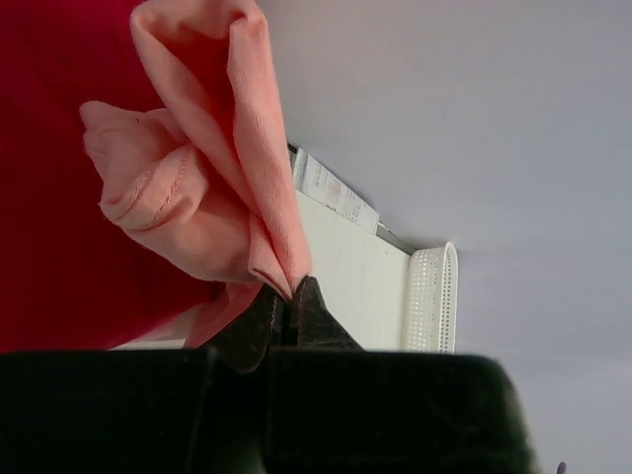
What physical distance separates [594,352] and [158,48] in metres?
1.12

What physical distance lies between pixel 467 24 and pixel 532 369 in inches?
38.12

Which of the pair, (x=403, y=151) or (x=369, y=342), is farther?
(x=369, y=342)

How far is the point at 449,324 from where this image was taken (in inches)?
41.48

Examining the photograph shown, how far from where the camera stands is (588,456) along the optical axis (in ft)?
2.89

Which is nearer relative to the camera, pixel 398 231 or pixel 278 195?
pixel 278 195

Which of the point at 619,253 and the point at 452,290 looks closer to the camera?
the point at 619,253

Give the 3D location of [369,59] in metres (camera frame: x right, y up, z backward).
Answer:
(0.046, 0.136, -0.290)

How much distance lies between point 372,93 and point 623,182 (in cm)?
34.8

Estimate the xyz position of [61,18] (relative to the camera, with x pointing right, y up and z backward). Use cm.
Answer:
(-12.1, 10.9, -18.8)

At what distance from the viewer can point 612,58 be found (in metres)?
0.26

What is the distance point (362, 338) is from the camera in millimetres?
675

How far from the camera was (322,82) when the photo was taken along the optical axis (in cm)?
32.8

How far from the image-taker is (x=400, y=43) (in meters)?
0.27

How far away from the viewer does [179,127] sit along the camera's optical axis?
0.450ft

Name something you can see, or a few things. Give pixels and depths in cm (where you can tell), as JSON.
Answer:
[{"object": "red t-shirt", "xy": [49, 148]}, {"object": "white basket", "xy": [434, 296], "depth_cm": 88.3}, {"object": "salmon-pink t-shirt", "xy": [212, 148], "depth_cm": 12.7}]

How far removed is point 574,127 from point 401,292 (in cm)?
57.7

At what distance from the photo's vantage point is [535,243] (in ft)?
2.80
